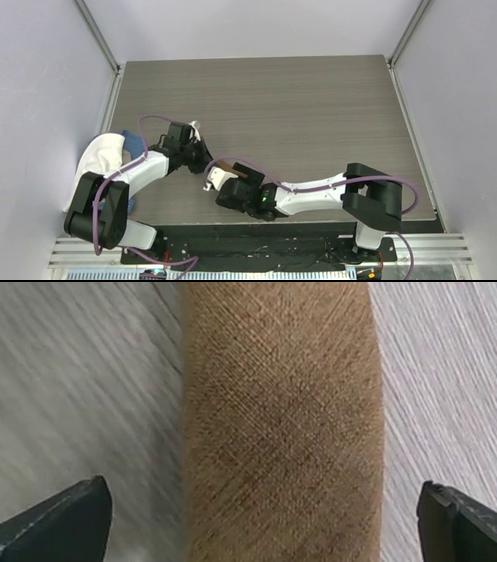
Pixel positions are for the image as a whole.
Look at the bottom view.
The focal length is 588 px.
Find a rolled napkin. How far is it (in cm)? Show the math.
Position in the image: (275, 403)
Edge pixels: (185, 432), (383, 430)
Size in pixels = √((383 − 185)² + (432 − 430)²) = 198 px
True size ≈ 5.2 cm
Depth = focal length × true size / size in pixels = 588 × 5.2 / 198 = 15.4 cm
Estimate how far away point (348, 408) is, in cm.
14.9
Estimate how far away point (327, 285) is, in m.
0.148
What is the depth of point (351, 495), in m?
0.151
